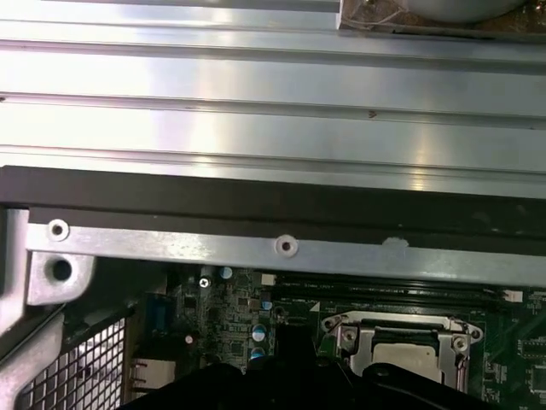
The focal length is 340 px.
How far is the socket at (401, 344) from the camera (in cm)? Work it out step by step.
Physical size ≈ 8.8 cm
Edges: (329, 333), (469, 356)
Size in pixels = √((469 − 329)² + (356 − 333)²) = 142 px
Depth = focal length × physical size / size in pixels = 340 × 8.8 / 142 = 21.1 cm
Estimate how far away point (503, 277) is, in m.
0.071
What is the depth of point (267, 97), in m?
0.250
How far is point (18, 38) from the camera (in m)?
0.250
